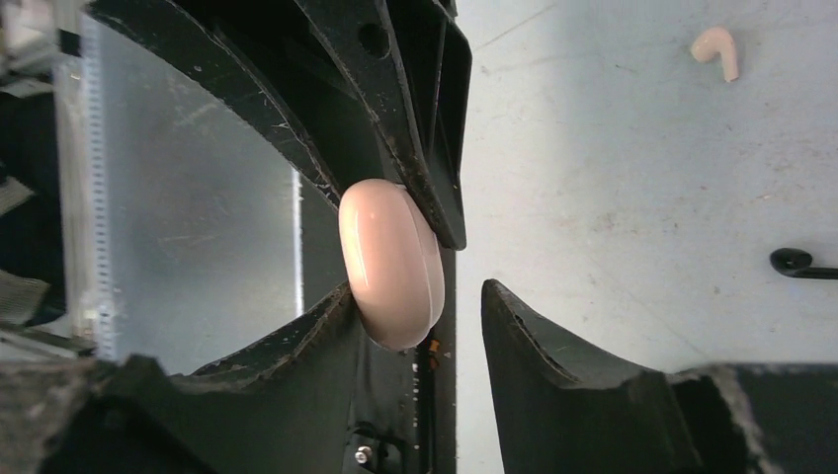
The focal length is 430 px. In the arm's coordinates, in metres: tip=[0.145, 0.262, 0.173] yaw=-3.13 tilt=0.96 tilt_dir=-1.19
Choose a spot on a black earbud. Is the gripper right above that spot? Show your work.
Black earbud: pixel (793, 261)
Where the gripper would land: (420, 288)
Offset right in the picture ~ 0.139 m
Offset up in the picture ~ 0.002 m
Picture right, in the arm's axes = (cos(yaw), sin(yaw)) = (cos(-3.13), sin(-3.13)) = (-1.000, -0.012)
Picture up, in the arm's axes = (-sin(yaw), cos(yaw)) = (0.012, -1.000)
Move = offset right * picture right + offset up * picture up = 0.139 * (-1.000, -0.012) + 0.002 * (0.012, -1.000) = (-0.139, -0.004) m
Target = tip + move = (0.145, 0.262) + (-0.139, -0.004) = (0.006, 0.258) m
Distance to move = sqrt((-0.139)**2 + (-0.004)**2) = 0.139 m
Lined up (within 0.02 m)? 0.139 >= 0.02, so no
